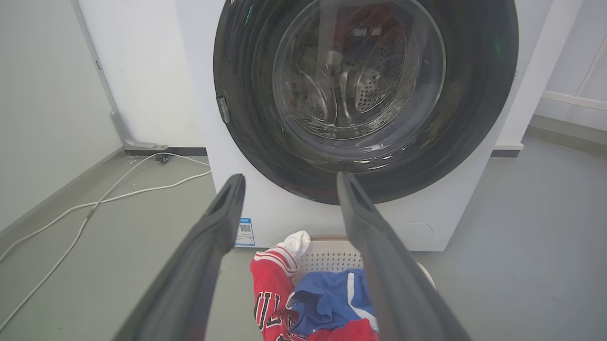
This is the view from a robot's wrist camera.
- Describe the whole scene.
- A white front-loading washing machine with a large round dark-rimmed door stands on a grey floor. In front of it is a perforated basket holding red, blue and white clothes, and a white cable runs across the floor on the left. Two dark gripper fingers reach in from the bottom of the view.
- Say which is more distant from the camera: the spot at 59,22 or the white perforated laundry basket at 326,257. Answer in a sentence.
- The spot at 59,22, it's more distant.
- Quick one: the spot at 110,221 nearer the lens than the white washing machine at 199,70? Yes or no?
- no
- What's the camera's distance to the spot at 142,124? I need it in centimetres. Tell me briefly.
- Estimated at 112.5cm.
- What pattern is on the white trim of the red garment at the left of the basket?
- Stripes
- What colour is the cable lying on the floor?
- White
